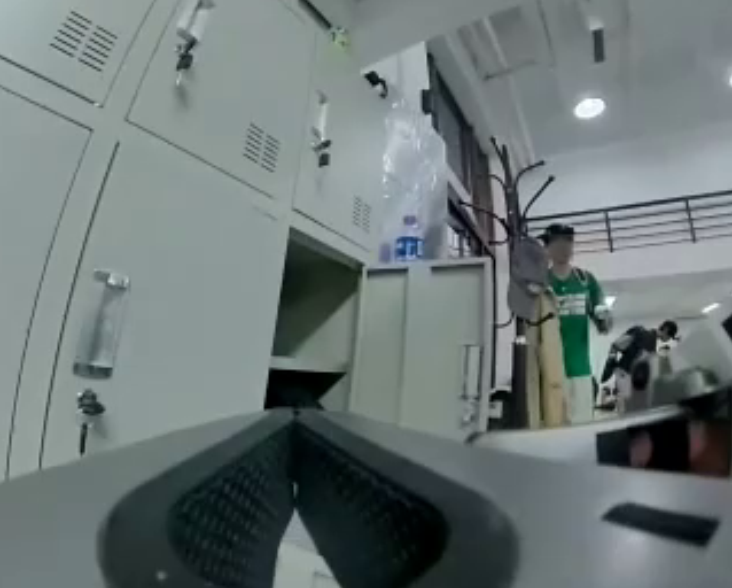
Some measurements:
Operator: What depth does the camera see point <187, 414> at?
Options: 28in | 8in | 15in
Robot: 15in
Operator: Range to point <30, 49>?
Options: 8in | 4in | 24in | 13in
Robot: 8in
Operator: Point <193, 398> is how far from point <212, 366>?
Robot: 2in.
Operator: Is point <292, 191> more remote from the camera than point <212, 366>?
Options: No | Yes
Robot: Yes
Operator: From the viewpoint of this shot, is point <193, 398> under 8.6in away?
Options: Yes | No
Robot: No
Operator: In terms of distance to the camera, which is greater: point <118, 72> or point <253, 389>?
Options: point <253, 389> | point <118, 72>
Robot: point <253, 389>
